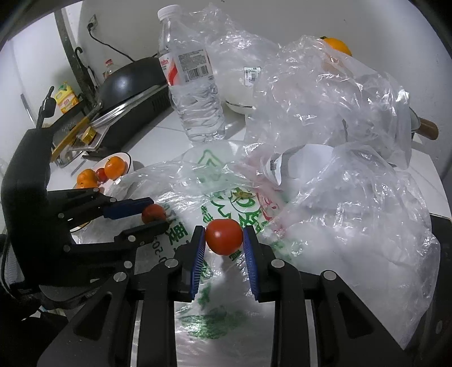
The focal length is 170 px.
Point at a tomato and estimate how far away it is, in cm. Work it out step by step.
Location: (223, 233)
Edges: (224, 218), (224, 255)
Span in the image = 255 - 218 = 37 px
True span ≈ 2.7 cm
Depth = focal length × true span / span in the image = 170 × 2.7 / 37 = 12.4 cm
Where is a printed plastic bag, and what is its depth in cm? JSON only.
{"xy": [360, 221], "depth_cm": 9.5}
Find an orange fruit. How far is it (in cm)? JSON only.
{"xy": [115, 167], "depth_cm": 25.1}
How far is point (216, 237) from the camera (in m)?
0.117
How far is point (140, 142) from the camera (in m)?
0.364
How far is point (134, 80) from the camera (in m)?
0.375
